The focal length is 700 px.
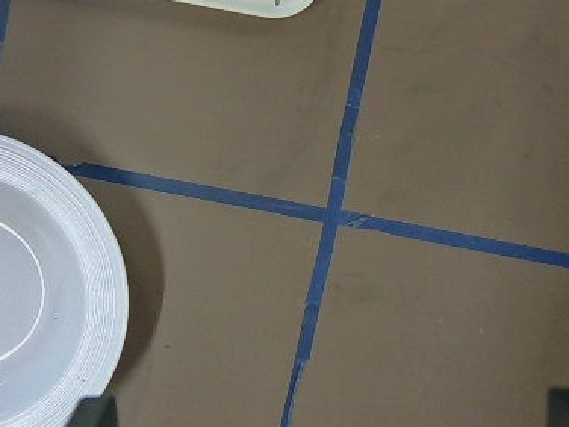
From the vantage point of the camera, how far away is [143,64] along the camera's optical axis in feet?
1.529

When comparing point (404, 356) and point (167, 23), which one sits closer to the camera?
point (167, 23)

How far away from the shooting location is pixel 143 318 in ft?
1.613

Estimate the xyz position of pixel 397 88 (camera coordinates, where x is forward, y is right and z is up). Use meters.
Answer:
(0.475, 0.077, 0.086)

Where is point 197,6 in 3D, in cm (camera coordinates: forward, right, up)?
(46.2, -5.9, 13.9)

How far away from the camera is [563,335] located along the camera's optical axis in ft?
1.654

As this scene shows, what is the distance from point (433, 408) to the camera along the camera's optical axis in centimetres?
50.8

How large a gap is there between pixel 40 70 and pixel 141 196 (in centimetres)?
10.9

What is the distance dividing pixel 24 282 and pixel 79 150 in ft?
0.316

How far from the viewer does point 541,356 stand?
0.506m

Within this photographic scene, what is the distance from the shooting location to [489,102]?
0.479 metres

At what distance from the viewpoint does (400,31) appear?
46.9cm

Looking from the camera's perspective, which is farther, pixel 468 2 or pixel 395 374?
pixel 395 374

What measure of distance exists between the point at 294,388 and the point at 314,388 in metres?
0.014

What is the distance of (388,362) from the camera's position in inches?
19.77

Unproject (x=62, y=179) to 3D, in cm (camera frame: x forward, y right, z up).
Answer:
(44.7, -14.2, 2.2)

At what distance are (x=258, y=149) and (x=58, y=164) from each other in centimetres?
13.1

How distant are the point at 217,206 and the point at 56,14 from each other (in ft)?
0.553

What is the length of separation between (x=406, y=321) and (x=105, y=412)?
0.378 m

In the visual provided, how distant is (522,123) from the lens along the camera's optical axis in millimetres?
482
